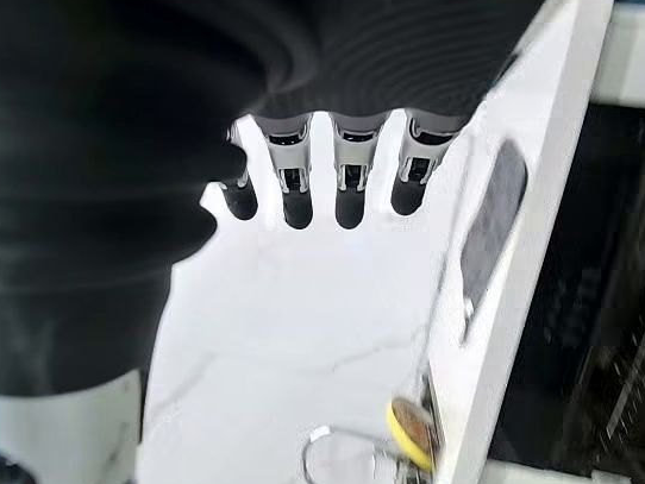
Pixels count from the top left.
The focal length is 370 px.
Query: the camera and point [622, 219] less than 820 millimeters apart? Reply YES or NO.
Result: YES.
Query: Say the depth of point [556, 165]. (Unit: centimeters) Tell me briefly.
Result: The camera sees point [556, 165] at a depth of 49.9 centimeters.
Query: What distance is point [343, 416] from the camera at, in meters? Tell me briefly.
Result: Along the camera's viewing axis, point [343, 416] is 1.193 meters out.
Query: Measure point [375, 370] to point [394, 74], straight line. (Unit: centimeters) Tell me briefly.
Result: As the crow flies, point [375, 370] to point [394, 74] is 118.0 centimeters.
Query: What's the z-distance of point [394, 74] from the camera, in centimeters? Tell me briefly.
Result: The estimated depth of point [394, 74] from the camera is 7.5 centimeters.
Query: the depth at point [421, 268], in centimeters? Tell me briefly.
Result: In camera coordinates, point [421, 268] has a depth of 109.6 centimeters.
